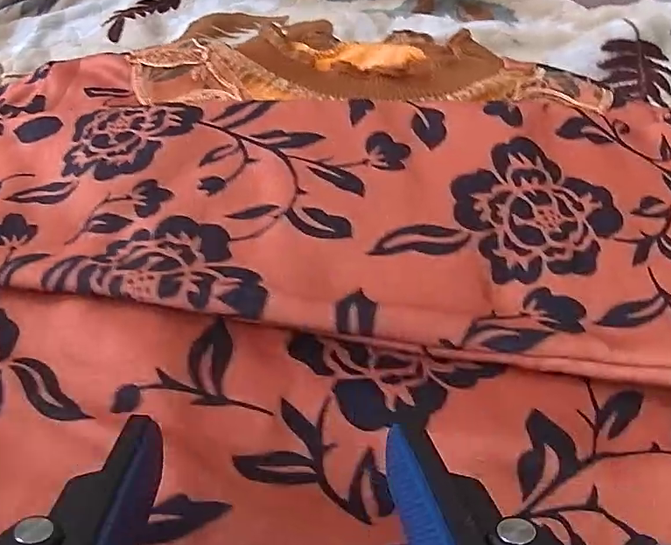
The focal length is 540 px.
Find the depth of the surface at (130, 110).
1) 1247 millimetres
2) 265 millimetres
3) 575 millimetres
2)
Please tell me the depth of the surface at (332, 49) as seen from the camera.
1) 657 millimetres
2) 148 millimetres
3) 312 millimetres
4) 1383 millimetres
3)
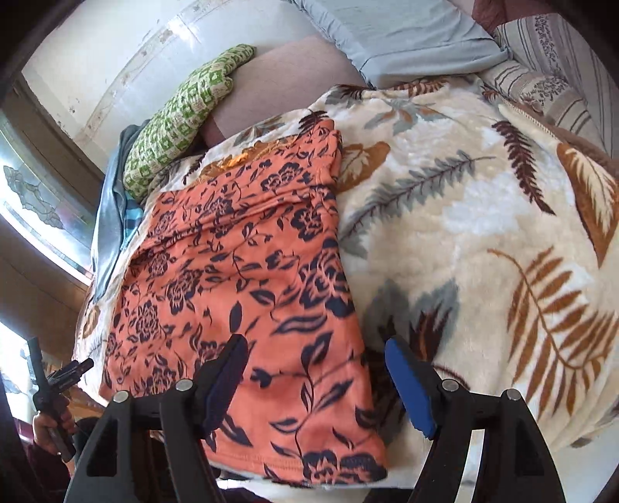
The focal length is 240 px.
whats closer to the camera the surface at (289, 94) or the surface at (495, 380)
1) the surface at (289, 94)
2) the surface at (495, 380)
2)
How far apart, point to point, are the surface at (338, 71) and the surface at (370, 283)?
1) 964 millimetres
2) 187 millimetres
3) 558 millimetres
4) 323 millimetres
3)
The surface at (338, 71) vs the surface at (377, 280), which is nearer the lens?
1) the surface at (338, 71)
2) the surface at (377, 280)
2)
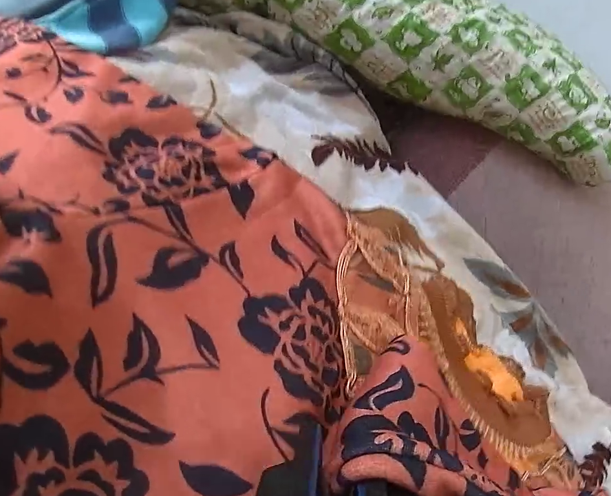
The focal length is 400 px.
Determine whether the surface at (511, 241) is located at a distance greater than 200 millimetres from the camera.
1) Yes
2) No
1)
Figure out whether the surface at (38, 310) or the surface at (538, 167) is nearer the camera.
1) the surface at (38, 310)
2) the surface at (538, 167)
1)
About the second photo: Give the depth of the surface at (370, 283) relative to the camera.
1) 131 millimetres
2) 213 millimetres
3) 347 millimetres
2)
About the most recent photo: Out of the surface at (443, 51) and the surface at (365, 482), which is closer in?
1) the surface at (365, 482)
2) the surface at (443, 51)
1)
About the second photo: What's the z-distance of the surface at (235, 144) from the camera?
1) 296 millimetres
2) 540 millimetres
2)
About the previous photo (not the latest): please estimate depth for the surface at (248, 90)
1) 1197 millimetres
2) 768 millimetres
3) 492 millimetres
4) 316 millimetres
3)
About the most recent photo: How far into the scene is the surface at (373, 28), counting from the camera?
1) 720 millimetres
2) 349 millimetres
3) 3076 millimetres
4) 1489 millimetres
2)
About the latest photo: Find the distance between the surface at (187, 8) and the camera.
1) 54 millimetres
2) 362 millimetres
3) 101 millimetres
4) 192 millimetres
2)
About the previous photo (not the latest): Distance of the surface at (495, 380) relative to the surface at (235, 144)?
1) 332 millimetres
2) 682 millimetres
2)
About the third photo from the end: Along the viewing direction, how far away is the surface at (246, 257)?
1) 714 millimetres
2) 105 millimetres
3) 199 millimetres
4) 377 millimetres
3)
